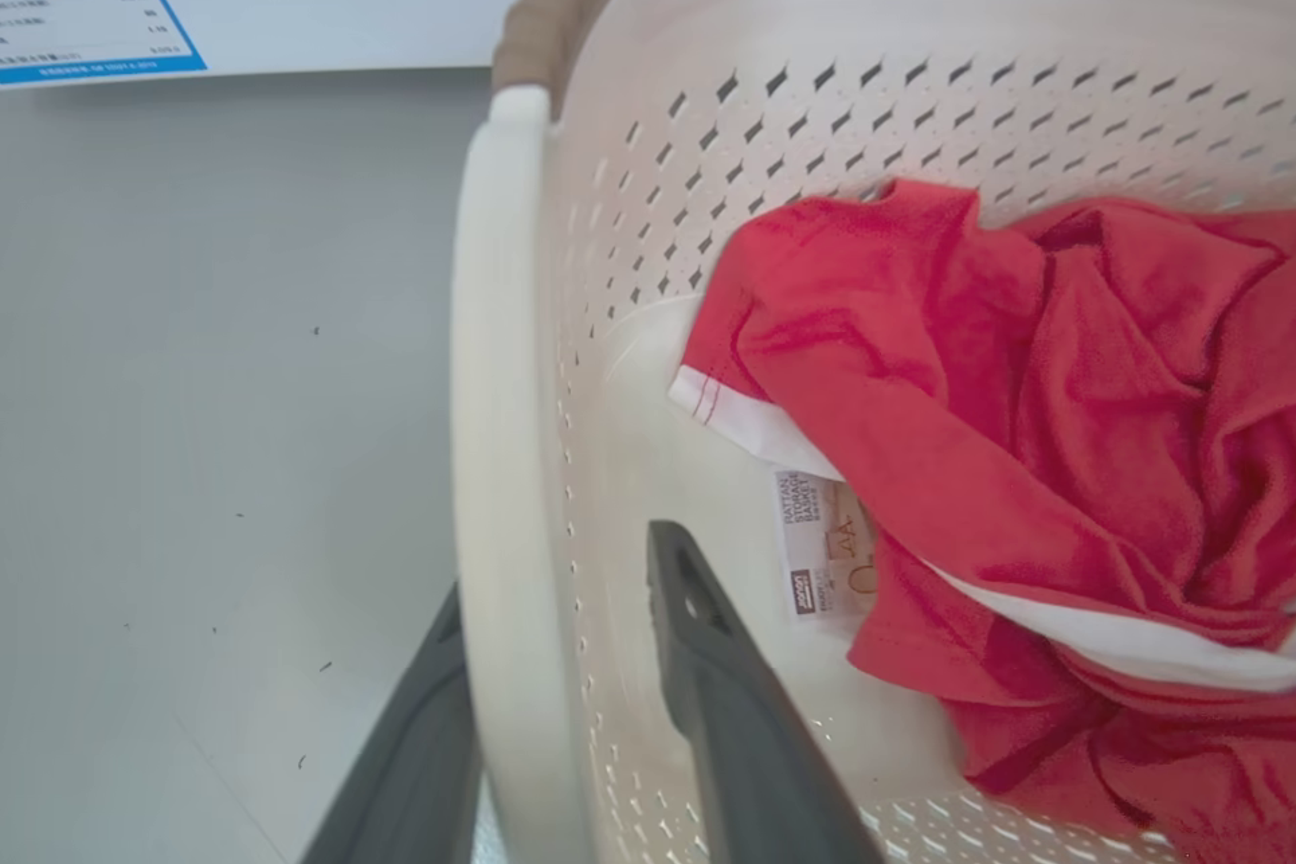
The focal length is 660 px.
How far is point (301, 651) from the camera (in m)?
0.222
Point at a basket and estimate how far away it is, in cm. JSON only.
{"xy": [1205, 96], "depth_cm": 16.7}
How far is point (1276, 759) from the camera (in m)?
0.155
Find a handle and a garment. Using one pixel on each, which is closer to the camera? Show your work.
Handle: at (548, 22), depth ≈ 9.2 cm
Garment: at (1120, 391), depth ≈ 18.9 cm
Compare the depths: 9.2 < 18.9
Closer to the camera: handle
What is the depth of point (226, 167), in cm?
23.8
